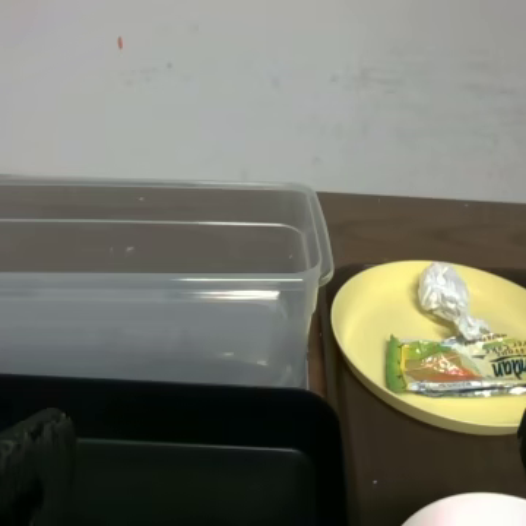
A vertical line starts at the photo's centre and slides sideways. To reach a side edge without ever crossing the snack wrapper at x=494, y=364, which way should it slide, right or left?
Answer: Left.
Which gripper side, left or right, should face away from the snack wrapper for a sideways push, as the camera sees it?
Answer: Left.
